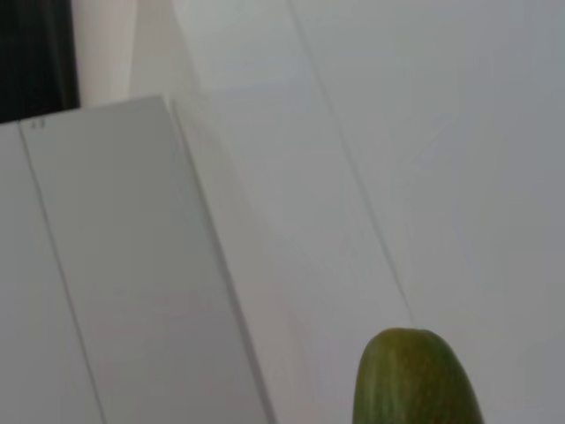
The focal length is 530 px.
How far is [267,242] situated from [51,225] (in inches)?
20.28

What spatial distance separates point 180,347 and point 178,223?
0.856 feet

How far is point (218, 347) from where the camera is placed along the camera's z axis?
112.6cm

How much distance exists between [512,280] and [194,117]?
2.317 feet

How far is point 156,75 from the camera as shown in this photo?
3.638ft

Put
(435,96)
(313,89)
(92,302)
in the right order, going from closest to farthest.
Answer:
(435,96) → (313,89) → (92,302)

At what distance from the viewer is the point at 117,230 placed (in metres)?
1.125

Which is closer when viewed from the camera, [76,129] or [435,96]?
[435,96]

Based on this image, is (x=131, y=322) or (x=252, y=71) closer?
(x=252, y=71)

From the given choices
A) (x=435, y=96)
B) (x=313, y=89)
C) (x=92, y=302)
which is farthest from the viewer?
(x=92, y=302)

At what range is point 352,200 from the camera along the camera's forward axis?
56.9cm

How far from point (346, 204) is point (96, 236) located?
70.4cm

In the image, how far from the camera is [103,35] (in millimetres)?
1433

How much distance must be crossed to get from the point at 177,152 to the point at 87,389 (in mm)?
519

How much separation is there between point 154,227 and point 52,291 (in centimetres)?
23.3

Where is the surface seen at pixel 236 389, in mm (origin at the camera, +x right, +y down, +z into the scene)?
(-109, 366, 1118)

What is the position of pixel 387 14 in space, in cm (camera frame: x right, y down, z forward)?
(8.1, -16.1, 43.6)

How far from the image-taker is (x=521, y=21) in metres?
0.332

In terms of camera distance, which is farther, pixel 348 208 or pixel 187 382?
pixel 187 382

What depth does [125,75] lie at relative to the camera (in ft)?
4.393

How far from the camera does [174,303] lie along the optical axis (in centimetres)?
112.3

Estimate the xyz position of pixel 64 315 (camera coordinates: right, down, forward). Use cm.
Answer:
(-44.6, 20.3, 107.1)

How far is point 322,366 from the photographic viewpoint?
30.69 inches
